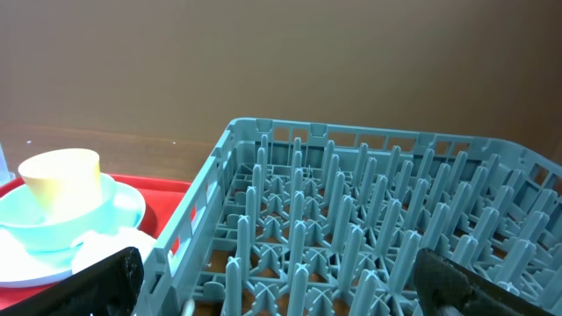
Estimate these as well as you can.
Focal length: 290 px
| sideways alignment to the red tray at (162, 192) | 182 mm to the left |
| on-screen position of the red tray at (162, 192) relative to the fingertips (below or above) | above |
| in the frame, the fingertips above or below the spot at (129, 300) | above |
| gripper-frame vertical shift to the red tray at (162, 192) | 163 mm down |
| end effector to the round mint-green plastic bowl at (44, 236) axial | 159 mm |
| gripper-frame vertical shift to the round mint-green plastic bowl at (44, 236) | 126 mm down |
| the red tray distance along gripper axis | 307 mm |
